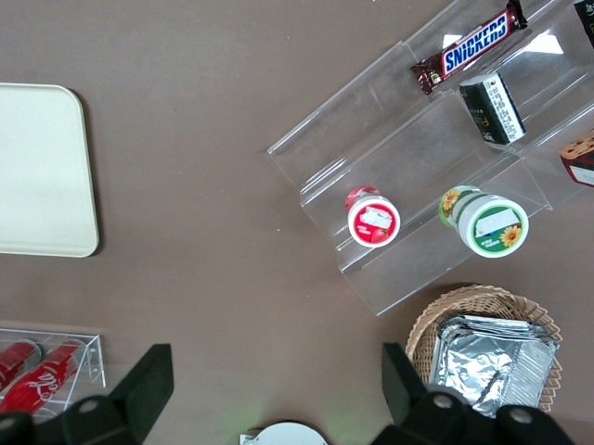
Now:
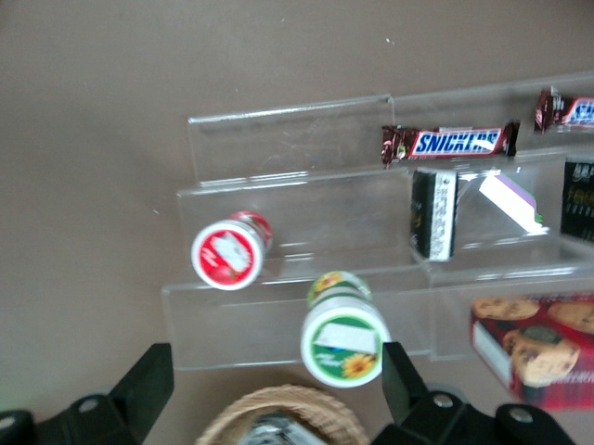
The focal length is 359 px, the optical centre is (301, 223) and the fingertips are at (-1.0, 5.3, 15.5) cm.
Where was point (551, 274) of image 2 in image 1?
out of view
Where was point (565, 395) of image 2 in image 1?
out of view
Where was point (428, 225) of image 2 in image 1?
[496, 120]
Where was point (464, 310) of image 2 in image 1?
[556, 162]
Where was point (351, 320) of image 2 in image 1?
[491, 210]
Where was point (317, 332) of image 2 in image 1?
[474, 229]
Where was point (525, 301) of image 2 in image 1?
out of view
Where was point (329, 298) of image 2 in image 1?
[465, 206]
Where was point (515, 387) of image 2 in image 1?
out of view
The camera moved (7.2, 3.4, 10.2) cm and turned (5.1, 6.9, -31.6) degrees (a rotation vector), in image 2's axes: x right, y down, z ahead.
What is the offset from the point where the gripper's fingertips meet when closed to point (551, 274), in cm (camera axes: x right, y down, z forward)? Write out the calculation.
Same point in image 1: out of view, so can't triangulate
Depth ~ 29.5 cm
Right of the camera ~ 20.9 cm
Down from the camera ~ 4.3 cm
Offset = (right, down, depth) - fingertips = (20.9, 4.3, 29.5) - (-1.0, 5.3, 15.5) = (21.9, -1.0, 14.0) cm
Between the fingers? no
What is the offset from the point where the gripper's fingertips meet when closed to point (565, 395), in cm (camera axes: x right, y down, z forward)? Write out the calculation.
Same point in image 1: out of view, so can't triangulate
Depth ~ 21.8 cm
Right of the camera ~ 16.3 cm
Down from the camera ~ 10.6 cm
Offset = (right, down, depth) - fingertips = (16.3, 10.6, 21.8) - (-1.0, 5.3, 15.5) = (17.3, 5.3, 6.3) cm
Between the fingers? no
